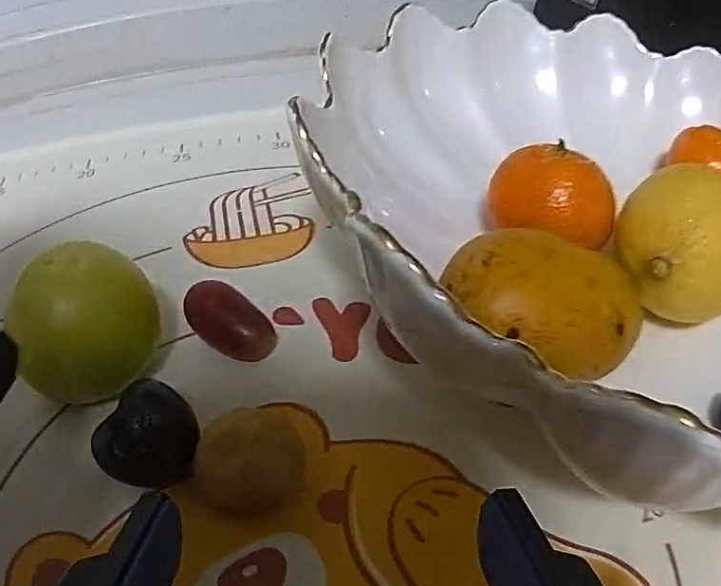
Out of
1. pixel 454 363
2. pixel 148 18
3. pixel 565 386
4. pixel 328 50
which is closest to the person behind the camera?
pixel 565 386

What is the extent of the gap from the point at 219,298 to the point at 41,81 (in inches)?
10.93

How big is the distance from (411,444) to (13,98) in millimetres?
356

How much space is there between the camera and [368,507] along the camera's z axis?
0.147 metres

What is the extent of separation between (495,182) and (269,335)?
0.097 m

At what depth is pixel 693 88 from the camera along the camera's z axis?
268 mm

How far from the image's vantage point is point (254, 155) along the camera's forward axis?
0.278m

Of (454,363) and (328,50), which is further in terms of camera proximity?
(328,50)

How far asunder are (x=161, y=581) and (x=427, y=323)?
0.237 feet

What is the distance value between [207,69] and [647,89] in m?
0.273

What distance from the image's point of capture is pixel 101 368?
14.9 centimetres

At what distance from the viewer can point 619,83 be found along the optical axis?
10.89 inches

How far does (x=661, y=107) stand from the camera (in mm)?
273

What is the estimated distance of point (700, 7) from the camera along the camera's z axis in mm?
315

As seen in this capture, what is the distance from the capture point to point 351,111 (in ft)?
0.654

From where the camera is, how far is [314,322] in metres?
0.197

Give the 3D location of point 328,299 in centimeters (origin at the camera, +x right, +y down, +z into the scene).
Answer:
(-1.1, 0.2, 20.5)

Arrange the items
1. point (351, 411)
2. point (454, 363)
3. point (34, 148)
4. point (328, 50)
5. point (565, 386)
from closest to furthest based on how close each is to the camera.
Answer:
point (565, 386) → point (454, 363) → point (351, 411) → point (328, 50) → point (34, 148)

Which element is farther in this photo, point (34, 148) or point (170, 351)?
point (34, 148)

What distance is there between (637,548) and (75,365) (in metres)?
0.164

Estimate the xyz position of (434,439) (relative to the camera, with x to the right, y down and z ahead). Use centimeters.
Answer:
(2.2, 4.2, 16.4)

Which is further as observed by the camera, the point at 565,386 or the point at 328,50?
the point at 328,50

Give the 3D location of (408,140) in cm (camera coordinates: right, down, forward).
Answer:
(2.0, -6.3, 23.4)
